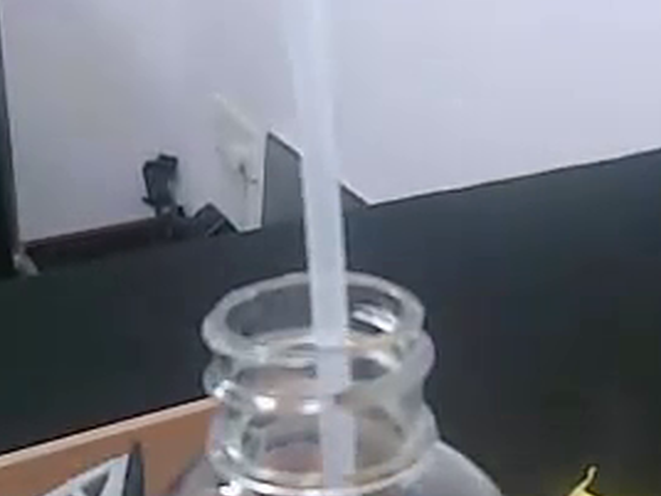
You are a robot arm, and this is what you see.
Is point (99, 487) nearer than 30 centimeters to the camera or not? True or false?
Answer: true
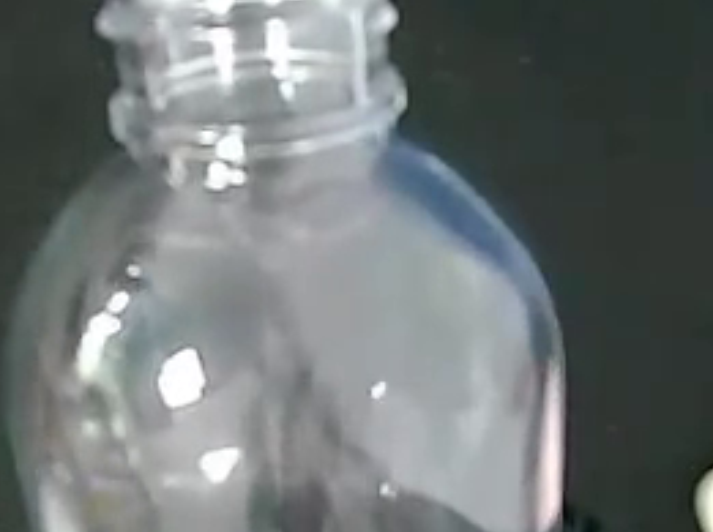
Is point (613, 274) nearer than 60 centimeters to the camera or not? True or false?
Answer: true
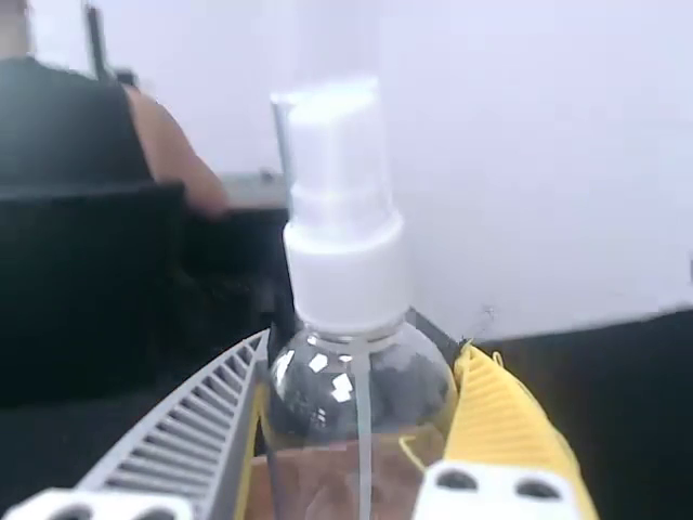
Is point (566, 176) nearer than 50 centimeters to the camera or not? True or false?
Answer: false
